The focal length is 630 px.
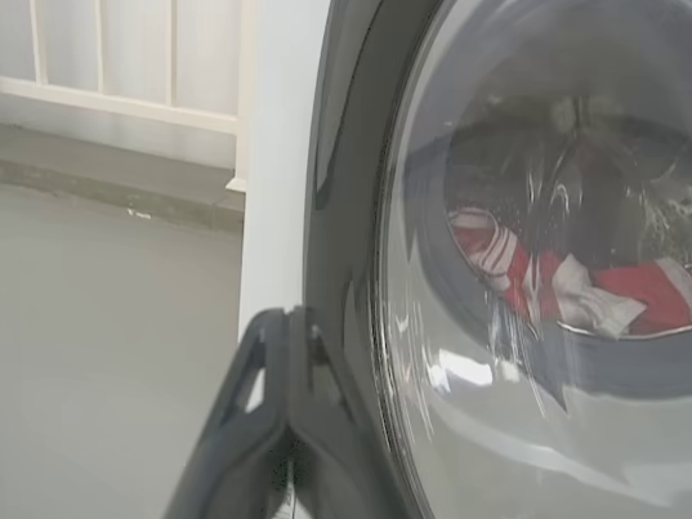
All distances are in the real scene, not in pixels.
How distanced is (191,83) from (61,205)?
44.1 centimetres

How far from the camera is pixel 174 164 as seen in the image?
4.609 feet

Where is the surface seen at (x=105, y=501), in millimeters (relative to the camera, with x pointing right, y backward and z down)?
(-277, -725, 279)

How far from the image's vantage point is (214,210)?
4.273ft

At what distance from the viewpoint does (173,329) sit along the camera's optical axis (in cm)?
101.5

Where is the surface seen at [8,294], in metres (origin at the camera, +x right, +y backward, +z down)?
(-0.584, -1.061, 0.062)

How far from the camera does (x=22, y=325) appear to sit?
0.987 meters

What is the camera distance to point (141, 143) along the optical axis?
139.2cm

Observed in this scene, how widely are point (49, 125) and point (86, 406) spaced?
82.7cm

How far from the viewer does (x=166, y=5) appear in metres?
1.111

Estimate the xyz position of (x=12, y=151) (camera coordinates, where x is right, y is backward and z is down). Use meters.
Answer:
(-0.754, -1.363, -0.242)

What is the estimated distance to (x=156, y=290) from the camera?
1105mm

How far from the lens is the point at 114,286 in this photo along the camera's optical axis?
3.638 feet

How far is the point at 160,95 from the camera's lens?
48.52 inches
